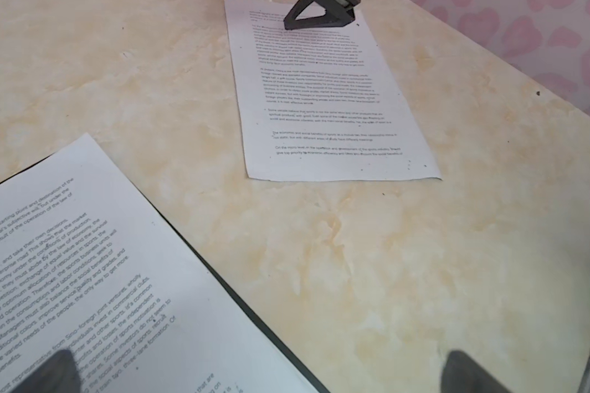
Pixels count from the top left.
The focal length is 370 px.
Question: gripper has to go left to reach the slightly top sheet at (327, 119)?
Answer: no

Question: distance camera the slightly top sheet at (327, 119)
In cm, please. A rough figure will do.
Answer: 41 cm

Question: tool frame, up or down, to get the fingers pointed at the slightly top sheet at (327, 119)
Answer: down

